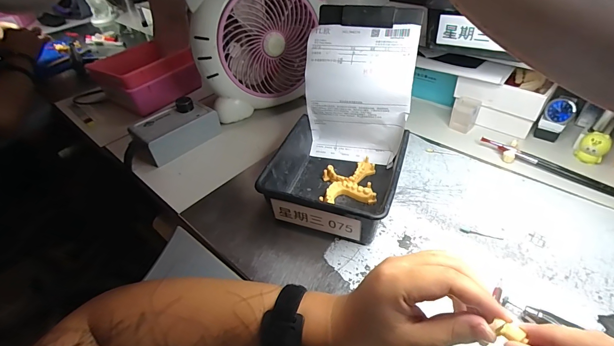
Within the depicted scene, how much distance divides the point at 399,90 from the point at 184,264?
0.379 metres

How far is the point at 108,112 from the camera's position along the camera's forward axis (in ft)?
2.388

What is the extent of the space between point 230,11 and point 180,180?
0.953ft

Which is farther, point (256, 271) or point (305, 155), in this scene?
point (305, 155)

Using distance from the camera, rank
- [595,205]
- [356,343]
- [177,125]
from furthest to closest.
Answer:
[177,125] → [595,205] → [356,343]

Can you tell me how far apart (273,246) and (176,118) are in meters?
0.314

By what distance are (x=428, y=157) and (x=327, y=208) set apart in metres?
0.238

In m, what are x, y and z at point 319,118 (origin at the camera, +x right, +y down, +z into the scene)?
(0.019, -0.086, 0.507)

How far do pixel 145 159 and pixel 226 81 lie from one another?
0.632 feet

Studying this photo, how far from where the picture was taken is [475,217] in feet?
1.379

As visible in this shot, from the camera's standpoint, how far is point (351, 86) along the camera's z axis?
0.452 metres

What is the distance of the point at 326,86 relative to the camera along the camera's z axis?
46.7cm

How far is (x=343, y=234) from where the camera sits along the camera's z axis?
39.5cm

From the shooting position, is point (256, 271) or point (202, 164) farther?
point (202, 164)

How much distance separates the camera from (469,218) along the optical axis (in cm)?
41.9

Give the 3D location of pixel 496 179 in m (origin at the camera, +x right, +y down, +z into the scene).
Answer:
(0.274, 0.010, 0.470)

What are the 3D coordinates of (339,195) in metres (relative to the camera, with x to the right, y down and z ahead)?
(0.046, 0.032, 0.457)

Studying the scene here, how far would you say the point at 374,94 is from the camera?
0.449 m

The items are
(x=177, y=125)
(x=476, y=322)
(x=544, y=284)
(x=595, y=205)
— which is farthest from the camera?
(x=177, y=125)

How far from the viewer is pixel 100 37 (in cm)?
113.0

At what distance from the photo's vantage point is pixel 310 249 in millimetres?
403

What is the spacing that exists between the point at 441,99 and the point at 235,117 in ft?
1.330

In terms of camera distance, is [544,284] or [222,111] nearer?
[544,284]
